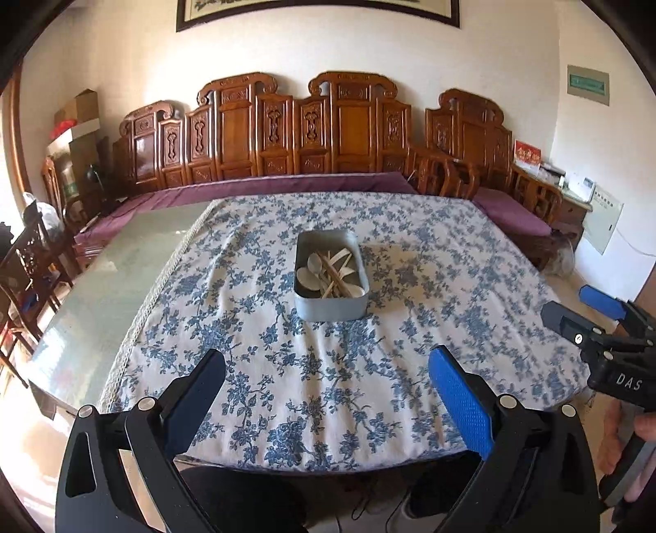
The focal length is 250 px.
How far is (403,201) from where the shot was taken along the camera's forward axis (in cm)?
81.5

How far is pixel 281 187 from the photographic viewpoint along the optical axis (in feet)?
3.95

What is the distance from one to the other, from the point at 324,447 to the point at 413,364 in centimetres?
18.1

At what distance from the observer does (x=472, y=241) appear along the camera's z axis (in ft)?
2.07

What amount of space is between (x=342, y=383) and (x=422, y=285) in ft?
0.89

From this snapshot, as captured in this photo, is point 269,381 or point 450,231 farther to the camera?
point 450,231

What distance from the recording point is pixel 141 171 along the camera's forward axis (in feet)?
4.32

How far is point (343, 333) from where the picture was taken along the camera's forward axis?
400mm

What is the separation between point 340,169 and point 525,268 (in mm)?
1159

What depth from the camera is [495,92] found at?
108.5 centimetres

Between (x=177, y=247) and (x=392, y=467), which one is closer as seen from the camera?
(x=392, y=467)

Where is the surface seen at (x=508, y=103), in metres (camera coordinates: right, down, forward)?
(1.291, -1.255, 1.108)

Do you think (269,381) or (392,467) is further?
(269,381)

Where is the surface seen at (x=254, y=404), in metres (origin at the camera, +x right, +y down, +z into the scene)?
(-0.099, 0.171, 0.302)

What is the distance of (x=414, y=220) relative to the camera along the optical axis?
27.88 inches

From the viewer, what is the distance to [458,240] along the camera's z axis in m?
0.63

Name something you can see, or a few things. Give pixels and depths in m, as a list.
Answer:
- blue-flowered white cloth [328,390]: 0.324 m
- grey rounded metal tin [331,308]: 0.398 m

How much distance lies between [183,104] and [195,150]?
37.2 cm
